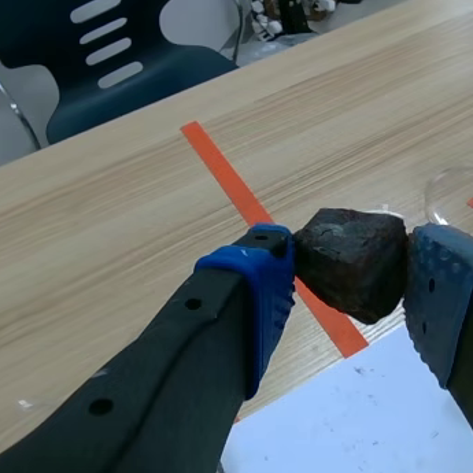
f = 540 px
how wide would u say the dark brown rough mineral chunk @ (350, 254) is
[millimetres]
28 millimetres.
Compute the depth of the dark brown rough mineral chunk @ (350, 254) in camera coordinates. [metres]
0.131 metres.
